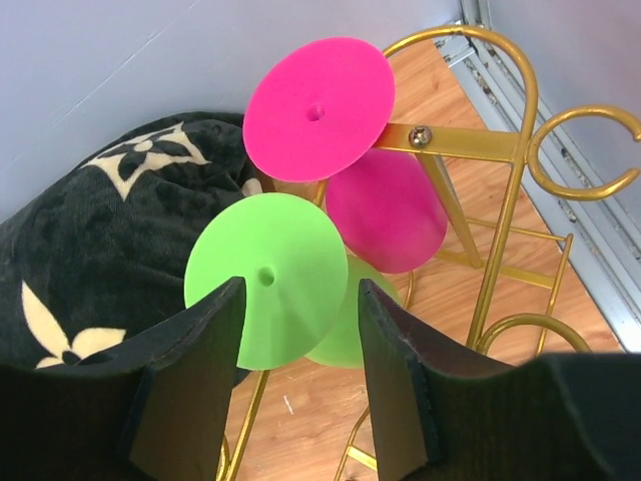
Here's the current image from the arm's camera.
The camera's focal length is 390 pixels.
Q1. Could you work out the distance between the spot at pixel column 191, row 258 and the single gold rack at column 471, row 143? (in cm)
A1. 12.6 cm

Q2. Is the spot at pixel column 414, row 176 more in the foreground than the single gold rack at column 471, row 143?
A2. no

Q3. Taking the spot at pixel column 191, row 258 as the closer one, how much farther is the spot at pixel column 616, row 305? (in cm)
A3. 21.8 cm

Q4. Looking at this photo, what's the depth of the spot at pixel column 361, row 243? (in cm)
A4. 25.9 cm

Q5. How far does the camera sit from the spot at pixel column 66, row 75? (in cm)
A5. 47.0 cm

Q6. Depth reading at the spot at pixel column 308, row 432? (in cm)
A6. 49.5 cm

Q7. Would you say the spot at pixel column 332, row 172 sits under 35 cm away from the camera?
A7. yes

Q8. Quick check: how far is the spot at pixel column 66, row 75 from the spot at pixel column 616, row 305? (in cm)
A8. 67.0 cm

